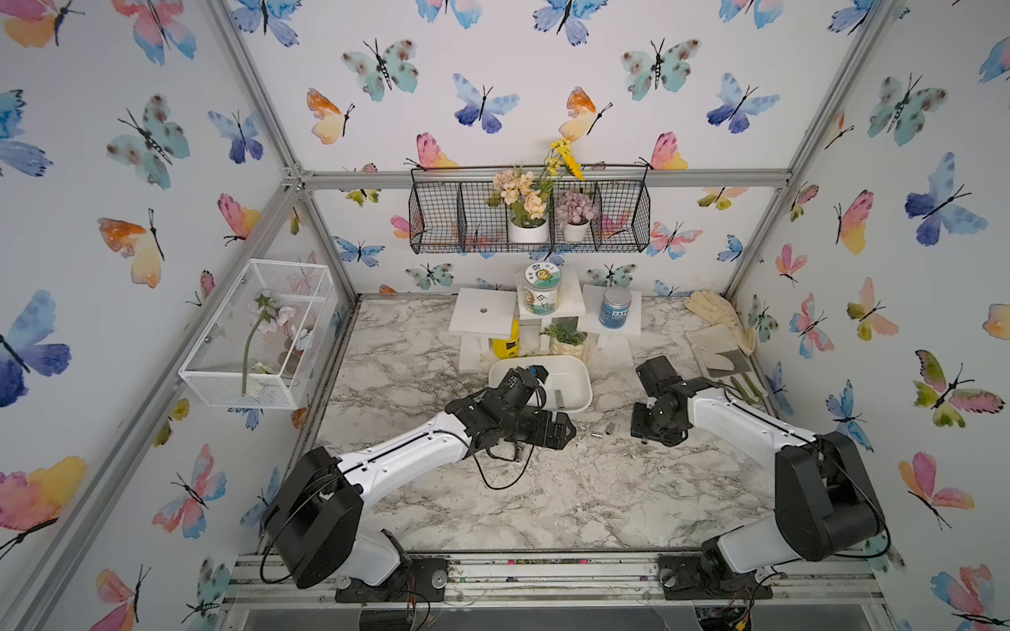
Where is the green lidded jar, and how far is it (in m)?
(542, 280), 0.831 m
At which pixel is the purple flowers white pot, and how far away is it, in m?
(574, 211), 0.912 m
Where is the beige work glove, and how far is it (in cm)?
(711, 305), 120.5 cm
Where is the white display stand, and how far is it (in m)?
(487, 323), 0.964 m
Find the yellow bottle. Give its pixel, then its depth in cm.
(509, 348), 102.7 cm
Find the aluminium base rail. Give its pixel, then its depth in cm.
(635, 574), 76.7 cm
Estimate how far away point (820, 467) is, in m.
0.492
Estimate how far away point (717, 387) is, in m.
0.640
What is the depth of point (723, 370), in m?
1.052
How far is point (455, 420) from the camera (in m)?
0.581
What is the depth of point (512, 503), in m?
0.850
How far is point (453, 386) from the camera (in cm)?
103.1
